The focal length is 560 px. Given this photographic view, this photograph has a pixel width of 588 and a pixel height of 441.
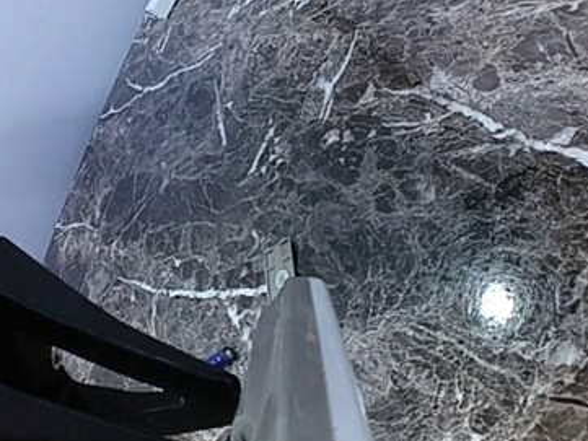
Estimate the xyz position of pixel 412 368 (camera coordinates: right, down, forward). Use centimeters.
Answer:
(5.5, 6.9, 25.1)

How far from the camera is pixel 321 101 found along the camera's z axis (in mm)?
371

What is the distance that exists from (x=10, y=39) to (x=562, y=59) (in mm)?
707

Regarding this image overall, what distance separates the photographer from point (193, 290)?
0.409 metres

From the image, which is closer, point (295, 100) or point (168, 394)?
point (168, 394)

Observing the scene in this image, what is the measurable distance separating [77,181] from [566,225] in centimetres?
64.2

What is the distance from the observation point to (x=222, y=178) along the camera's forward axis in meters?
0.432

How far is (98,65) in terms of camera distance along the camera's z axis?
75.8 centimetres

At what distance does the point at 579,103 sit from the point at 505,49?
2.28 inches

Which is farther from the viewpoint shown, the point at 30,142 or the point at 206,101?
the point at 30,142

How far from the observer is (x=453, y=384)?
23.2 centimetres

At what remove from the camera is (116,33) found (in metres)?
0.770

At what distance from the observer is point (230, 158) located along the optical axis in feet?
1.415

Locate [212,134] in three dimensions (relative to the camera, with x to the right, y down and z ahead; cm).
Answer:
(-6.9, -7.3, 46.9)

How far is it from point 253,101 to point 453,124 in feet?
0.653

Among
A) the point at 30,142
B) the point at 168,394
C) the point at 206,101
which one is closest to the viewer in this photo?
the point at 168,394

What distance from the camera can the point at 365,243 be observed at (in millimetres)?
300

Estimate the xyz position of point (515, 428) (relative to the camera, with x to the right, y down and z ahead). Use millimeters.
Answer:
(89, 85, 204)

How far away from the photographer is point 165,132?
0.542 meters

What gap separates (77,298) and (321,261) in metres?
0.202

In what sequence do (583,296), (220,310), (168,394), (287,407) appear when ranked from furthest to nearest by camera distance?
(220,310) > (583,296) > (168,394) > (287,407)

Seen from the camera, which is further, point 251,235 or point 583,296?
point 251,235

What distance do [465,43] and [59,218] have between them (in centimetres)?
60.7
